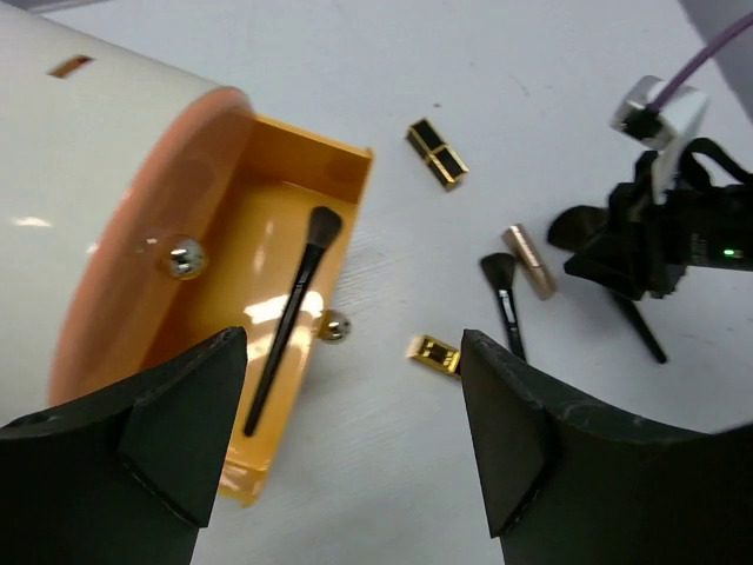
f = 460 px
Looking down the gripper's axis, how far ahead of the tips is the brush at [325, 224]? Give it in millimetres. Roughly 170 mm.
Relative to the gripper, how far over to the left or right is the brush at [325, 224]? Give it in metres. Left by 0.027 m.
